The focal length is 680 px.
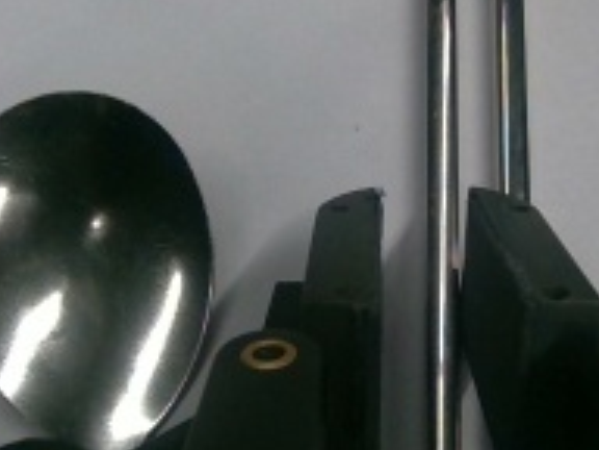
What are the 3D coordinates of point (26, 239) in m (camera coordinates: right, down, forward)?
(-0.038, 0.002, 0.099)

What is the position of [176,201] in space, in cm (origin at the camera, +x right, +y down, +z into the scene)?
(-1.8, -0.4, 10.3)

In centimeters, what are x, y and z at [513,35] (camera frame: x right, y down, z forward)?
(4.5, -4.0, 13.8)

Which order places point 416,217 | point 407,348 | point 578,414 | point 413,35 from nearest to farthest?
point 578,414
point 407,348
point 416,217
point 413,35

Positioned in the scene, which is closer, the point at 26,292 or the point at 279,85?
the point at 26,292

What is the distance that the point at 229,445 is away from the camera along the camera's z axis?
0.192 feet

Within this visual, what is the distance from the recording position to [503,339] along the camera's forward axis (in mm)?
78

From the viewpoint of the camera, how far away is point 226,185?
12.0 centimetres

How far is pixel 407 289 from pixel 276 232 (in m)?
0.03

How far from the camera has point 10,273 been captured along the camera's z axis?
9.9cm

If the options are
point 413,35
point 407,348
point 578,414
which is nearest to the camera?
point 578,414

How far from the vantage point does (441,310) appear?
9.5cm

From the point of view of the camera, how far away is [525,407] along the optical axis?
0.07 m

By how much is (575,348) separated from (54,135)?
0.08m

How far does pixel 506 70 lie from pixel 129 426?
96 millimetres

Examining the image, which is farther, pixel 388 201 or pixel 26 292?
pixel 388 201

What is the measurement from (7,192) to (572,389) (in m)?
0.08

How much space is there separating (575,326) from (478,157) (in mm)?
61

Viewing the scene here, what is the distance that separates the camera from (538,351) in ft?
0.23

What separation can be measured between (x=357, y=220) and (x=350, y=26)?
0.210ft

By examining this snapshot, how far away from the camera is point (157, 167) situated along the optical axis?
0.10 meters

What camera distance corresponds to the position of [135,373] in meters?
0.10

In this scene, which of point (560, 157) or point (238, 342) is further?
point (560, 157)
